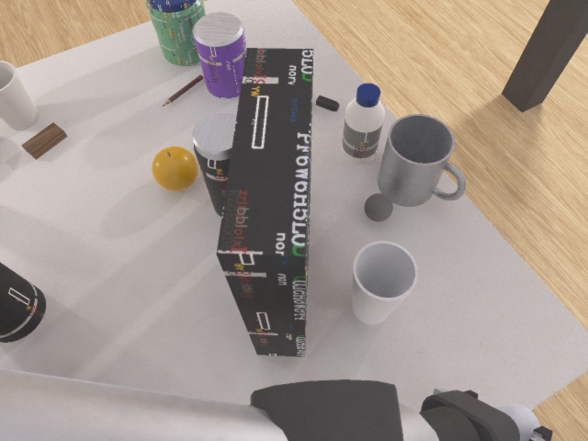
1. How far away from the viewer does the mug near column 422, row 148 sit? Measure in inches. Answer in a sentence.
It's about 24.5 inches away.
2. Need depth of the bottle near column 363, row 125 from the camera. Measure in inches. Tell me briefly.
23.0 inches.
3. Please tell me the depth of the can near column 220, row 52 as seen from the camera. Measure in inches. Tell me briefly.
About 25.2 inches from the camera.
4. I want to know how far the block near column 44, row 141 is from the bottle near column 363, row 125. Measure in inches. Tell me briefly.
Approximately 18.6 inches.
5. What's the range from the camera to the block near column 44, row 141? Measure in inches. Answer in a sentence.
I'd say 26.4 inches.
